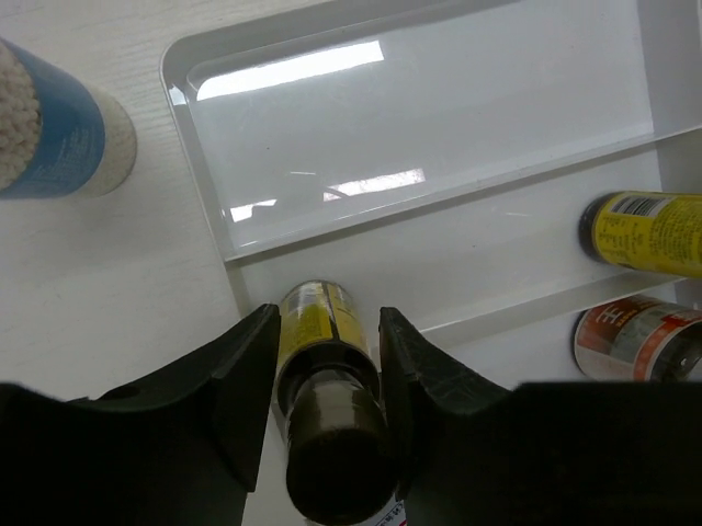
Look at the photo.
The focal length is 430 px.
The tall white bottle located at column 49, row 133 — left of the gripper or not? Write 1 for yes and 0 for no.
1
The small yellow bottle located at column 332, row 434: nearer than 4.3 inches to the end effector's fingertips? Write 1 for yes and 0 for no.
1
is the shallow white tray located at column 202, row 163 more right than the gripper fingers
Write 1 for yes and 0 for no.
0
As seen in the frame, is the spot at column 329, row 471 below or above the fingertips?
below
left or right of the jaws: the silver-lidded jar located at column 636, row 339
right
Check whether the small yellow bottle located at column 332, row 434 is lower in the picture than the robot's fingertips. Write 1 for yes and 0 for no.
1
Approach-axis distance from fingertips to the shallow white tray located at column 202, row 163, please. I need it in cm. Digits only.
10.9
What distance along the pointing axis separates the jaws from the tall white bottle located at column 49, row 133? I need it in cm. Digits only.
4.9
